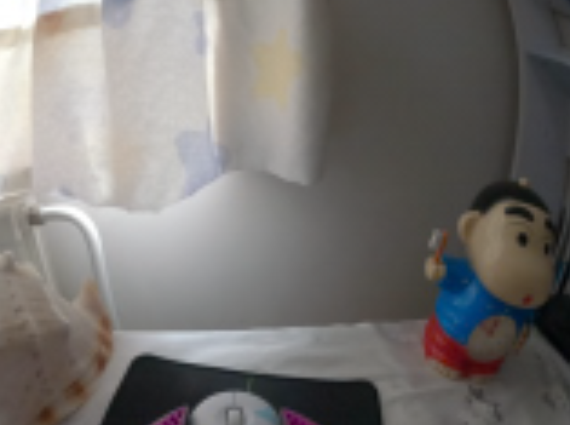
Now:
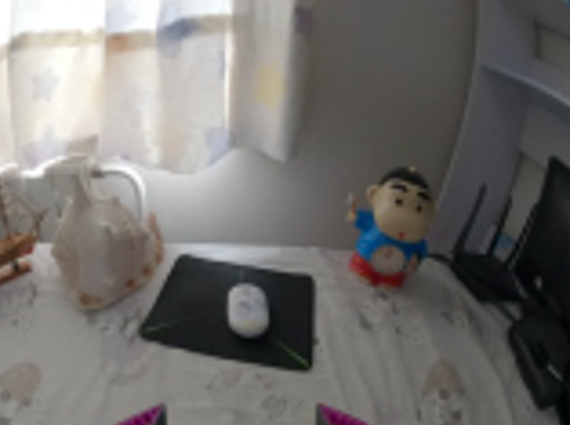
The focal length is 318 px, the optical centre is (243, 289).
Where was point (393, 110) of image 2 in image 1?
[446, 109]
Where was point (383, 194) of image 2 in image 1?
[489, 227]
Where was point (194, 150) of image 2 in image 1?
[157, 170]
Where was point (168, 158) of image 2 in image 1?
[121, 186]
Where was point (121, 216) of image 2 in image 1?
[14, 296]
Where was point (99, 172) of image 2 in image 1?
[37, 217]
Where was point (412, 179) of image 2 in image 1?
[530, 199]
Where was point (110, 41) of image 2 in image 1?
[41, 23]
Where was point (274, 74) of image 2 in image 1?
[281, 49]
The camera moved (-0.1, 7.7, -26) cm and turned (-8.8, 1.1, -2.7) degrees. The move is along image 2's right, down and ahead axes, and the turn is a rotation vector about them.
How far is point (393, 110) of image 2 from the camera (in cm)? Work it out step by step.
In image 1: (446, 109)
Lens distortion: too large to triangulate
Depth: about 61.2 cm
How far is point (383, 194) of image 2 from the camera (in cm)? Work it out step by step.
In image 1: (489, 227)
Lens distortion: too large to triangulate
Depth: about 47.4 cm
